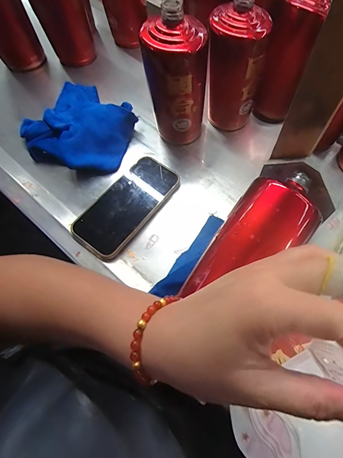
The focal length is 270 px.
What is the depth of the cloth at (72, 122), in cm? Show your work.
Edge pixels: (23, 120), (130, 142)
Physical size parallel to the image plane ≈ 18.0 cm
Size in the image = sqrt((130 - 23)^2 + (142 - 120)^2) = 109 px
Distance from the camera = focal length * physical size / size in the image = 270 * 18.0 / 109 = 44.6 cm
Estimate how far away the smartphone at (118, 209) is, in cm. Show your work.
Edge pixels: (167, 167), (86, 248)
Physical size parallel to the image plane ≈ 16.7 cm
Size in the image = sqrt((167 - 86)^2 + (248 - 167)^2) = 115 px
Distance from the camera = focal length * physical size / size in the image = 270 * 16.7 / 115 = 39.2 cm
